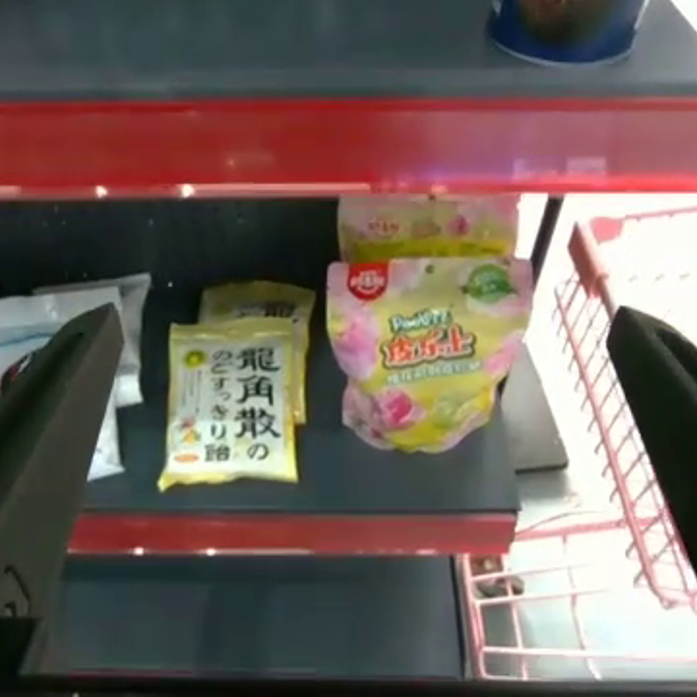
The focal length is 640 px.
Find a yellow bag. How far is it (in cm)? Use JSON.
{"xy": [231, 357], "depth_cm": 67.1}
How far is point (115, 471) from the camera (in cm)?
61.6
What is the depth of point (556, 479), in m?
1.14
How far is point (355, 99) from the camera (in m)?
0.27
